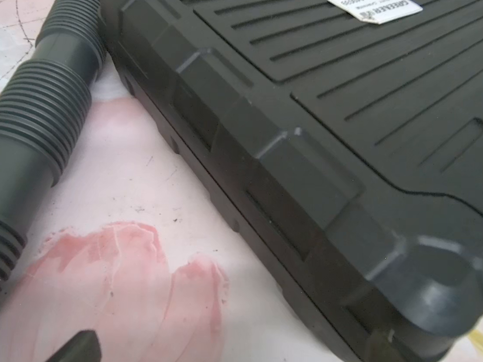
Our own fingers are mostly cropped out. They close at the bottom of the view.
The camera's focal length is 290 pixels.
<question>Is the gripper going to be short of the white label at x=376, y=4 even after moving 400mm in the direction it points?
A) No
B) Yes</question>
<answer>A</answer>
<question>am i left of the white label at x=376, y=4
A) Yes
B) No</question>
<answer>A</answer>
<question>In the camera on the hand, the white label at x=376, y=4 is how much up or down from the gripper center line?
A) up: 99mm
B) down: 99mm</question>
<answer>A</answer>
